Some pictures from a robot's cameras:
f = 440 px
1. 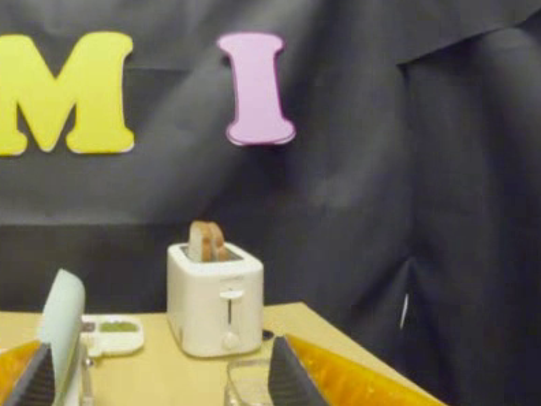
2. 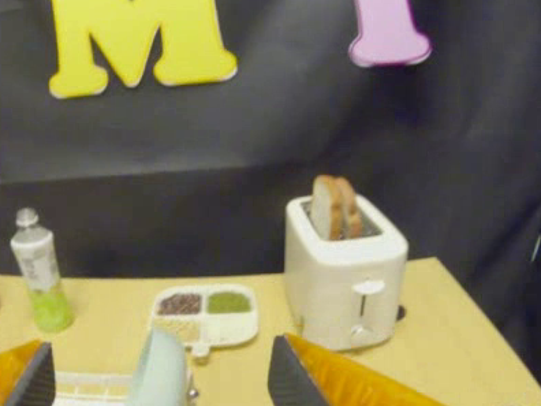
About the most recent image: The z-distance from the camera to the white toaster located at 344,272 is 50 cm.
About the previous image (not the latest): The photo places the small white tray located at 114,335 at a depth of 65 cm.
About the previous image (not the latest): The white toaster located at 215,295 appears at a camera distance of 61 cm.
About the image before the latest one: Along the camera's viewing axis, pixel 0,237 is 77 cm out.
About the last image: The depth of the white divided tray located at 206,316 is 62 cm.
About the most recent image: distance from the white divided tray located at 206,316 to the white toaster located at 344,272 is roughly 23 cm
